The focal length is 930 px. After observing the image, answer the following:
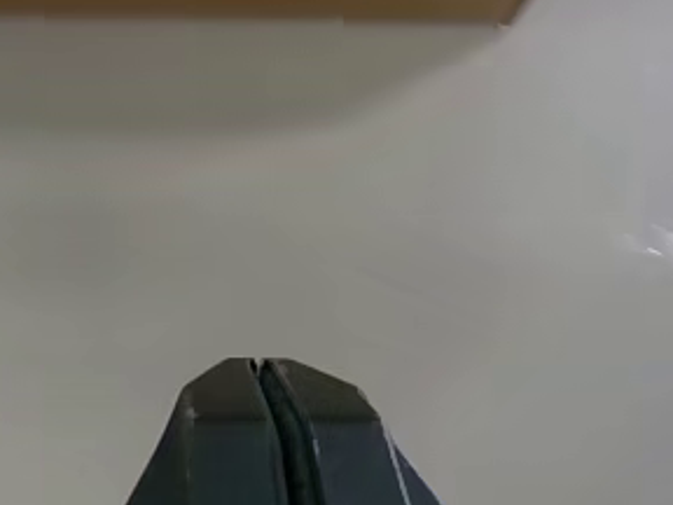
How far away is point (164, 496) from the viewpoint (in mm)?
67

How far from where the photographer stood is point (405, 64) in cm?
21.7

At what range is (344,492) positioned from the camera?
0.067 metres

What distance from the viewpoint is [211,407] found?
74 mm
